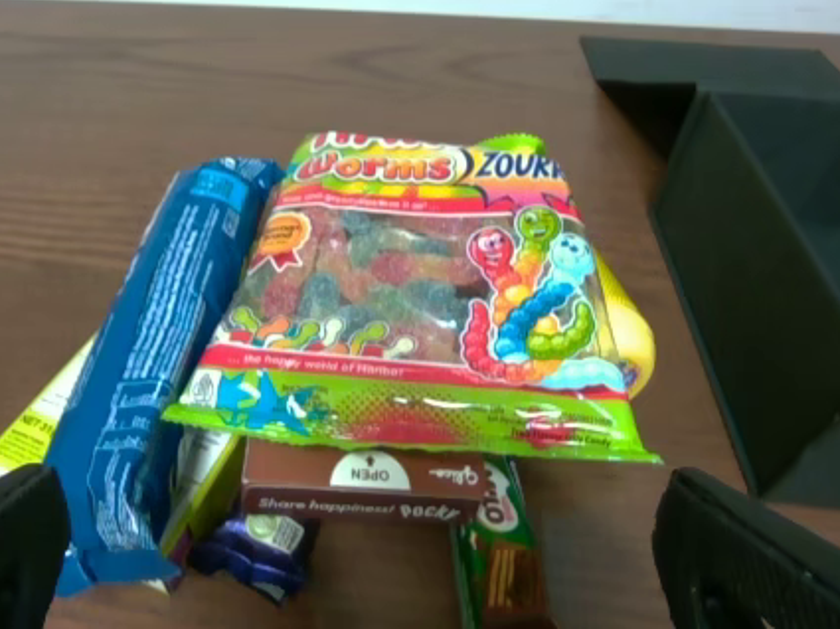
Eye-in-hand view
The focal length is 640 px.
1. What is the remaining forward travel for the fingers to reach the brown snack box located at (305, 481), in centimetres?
7.4 cm
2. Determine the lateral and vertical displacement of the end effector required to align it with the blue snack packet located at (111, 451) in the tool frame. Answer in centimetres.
6.9 cm to the left; 5.3 cm down
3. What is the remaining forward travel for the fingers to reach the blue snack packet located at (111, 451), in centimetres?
7.0 cm
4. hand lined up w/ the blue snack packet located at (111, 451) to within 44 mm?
no
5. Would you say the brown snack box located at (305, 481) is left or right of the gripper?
left
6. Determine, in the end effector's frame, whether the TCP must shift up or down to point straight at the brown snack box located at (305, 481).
down
